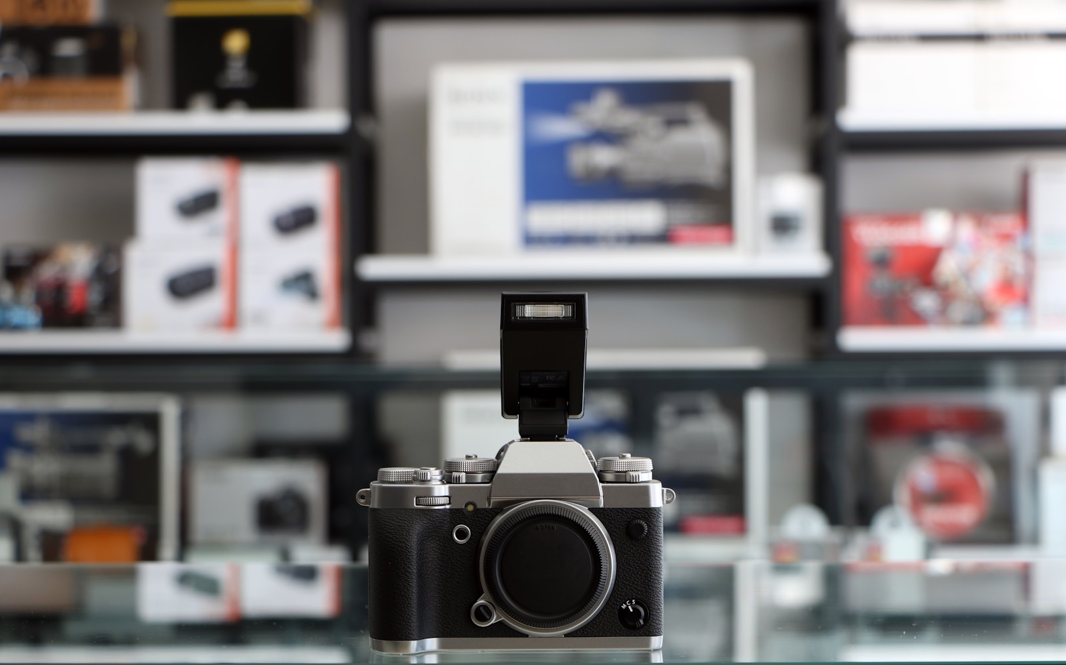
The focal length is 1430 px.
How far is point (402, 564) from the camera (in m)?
0.628
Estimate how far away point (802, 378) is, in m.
0.914
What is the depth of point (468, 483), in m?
0.637
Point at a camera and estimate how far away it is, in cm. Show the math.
Position in the image: (522, 520)
Endpoints: (474, 648), (586, 296)
Apparent size = sqrt((586 - 474)^2 + (648 - 296)^2) = 369 px
Physical size: about 16.3 cm
Distance = focal length * physical size / apparent size = 1430 * 16.3 / 369 = 63.2 cm
